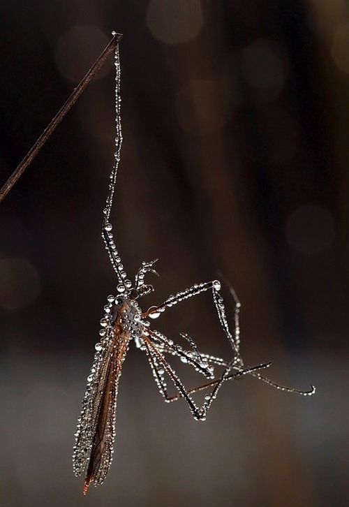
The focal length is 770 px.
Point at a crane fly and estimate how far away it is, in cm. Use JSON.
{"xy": [146, 340], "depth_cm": 7.7}
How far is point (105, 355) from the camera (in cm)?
7.8
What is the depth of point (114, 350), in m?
0.08
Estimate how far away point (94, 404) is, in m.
0.08
